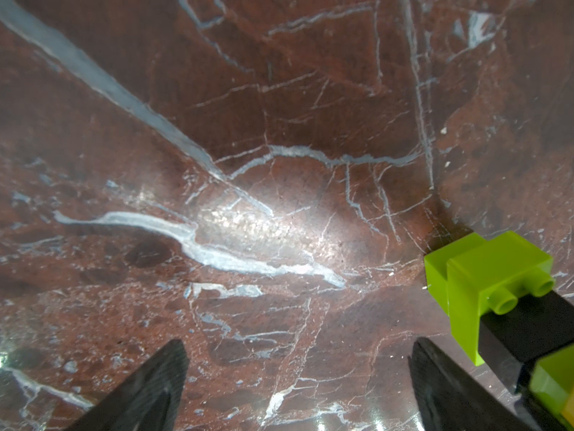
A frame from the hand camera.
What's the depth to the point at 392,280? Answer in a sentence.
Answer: The distance between the lens and the point at 392,280 is 5.5 in.
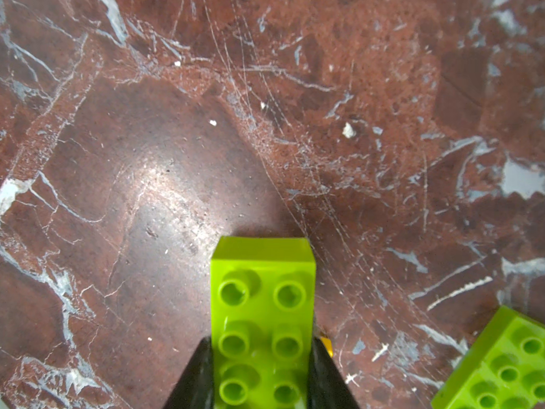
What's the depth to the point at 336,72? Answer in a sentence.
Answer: The distance between the lens and the point at 336,72 is 4.7 in.
